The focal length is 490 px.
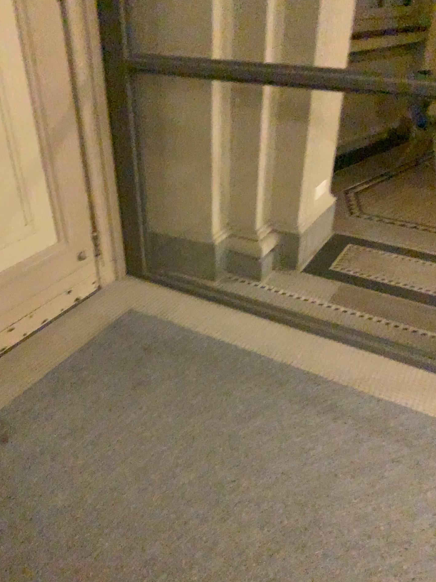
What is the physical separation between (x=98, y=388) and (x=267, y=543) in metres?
0.94

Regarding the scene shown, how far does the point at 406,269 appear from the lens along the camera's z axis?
2.94 m

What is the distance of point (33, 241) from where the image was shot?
223 centimetres

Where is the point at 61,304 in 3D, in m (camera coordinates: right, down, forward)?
(-0.80, 0.07, 2.49)

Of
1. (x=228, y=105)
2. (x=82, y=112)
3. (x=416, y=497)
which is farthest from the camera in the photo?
(x=228, y=105)

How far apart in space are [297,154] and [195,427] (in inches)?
62.0

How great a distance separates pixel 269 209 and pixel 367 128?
2.58 m

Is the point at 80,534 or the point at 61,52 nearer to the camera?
the point at 80,534

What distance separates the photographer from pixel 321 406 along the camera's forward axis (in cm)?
199

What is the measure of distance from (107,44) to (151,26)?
234 mm

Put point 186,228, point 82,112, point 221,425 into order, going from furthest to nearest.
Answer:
point 186,228, point 82,112, point 221,425

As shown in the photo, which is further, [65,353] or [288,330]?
[288,330]

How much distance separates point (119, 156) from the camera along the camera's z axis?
2.53 m

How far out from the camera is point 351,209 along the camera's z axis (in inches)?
148

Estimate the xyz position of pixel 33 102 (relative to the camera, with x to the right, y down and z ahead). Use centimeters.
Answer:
(-77, -78, 203)

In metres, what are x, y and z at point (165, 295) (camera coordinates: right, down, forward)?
(-0.29, 0.02, 2.69)

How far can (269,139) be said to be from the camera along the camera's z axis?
2.54 m

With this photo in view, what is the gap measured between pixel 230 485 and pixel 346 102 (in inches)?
153

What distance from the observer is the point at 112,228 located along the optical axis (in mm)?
2706

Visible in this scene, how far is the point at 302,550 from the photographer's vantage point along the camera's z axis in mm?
1482

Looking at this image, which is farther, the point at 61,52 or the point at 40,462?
the point at 61,52

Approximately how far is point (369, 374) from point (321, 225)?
1.33 m

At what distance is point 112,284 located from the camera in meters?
2.79
